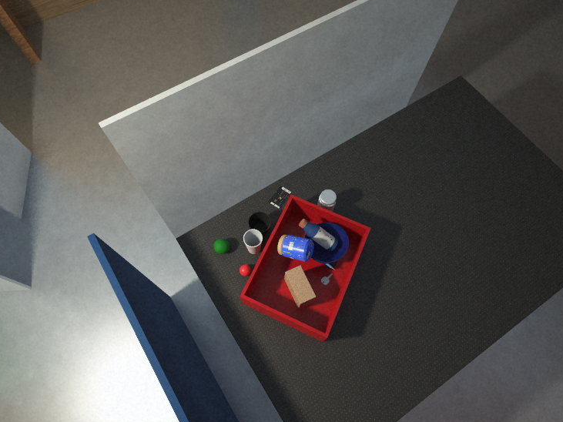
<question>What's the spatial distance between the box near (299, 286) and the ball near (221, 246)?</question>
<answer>1 foot.</answer>
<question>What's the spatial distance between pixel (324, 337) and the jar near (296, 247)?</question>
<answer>1 foot.</answer>
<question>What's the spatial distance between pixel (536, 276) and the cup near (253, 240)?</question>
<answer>3 feet.</answer>
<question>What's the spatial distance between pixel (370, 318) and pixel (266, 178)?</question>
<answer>3 feet.</answer>
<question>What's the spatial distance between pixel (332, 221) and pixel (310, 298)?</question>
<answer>1 foot.</answer>
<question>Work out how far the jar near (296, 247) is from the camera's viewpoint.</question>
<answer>4 feet.</answer>
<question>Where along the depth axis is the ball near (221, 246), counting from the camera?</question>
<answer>4 feet.</answer>
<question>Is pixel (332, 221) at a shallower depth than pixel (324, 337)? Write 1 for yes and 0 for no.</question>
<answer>0</answer>
